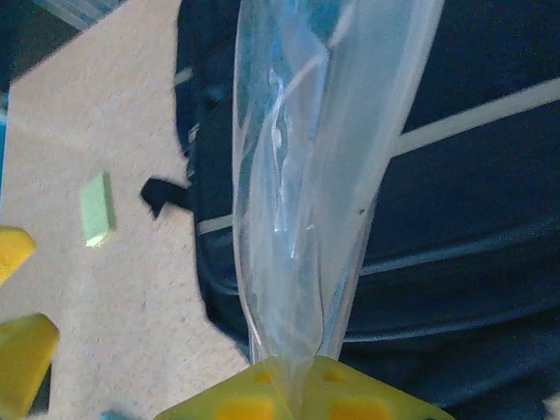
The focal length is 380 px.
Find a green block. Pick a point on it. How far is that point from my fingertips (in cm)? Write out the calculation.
Where the fingertips would meet: pixel (300, 378), depth ≈ 9.3 cm
Green block: pixel (96, 208), depth ≈ 47.4 cm
Ahead = object depth − fingertip depth = 47.4 − 9.3 = 38.1 cm
Right of the fingertips ≈ -24.8 cm
Down from the fingertips ≈ -6.9 cm
Distance = √(ahead² + right² + down²) = √(38.1² + (-24.8)² + (-6.9)²) = 46.0 cm
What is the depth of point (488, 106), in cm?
17.3
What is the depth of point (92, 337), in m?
0.463
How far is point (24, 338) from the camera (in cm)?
15.1
